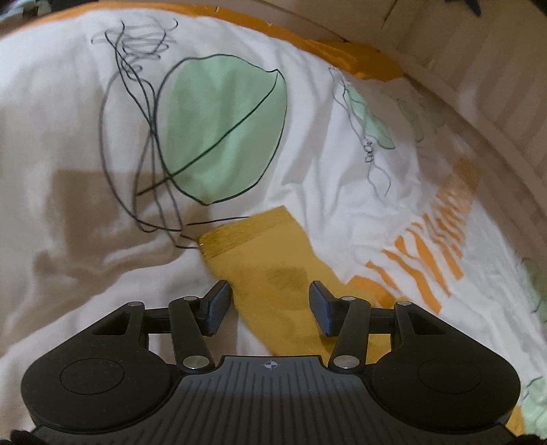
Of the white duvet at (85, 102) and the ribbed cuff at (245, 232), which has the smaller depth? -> Going with the white duvet.
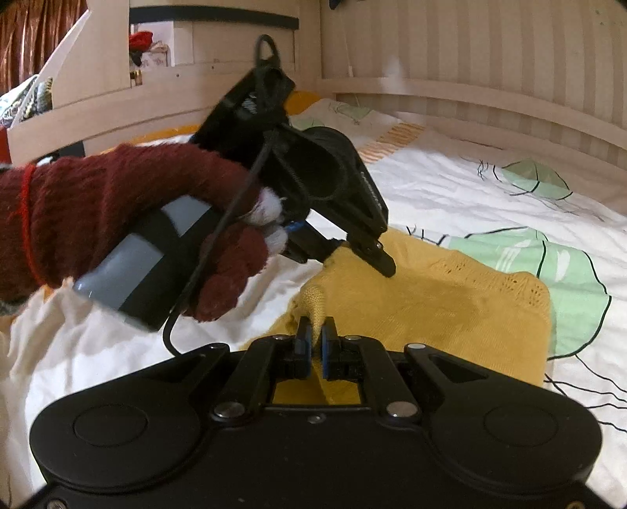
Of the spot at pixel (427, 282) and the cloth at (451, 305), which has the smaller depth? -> Going with the cloth at (451, 305).
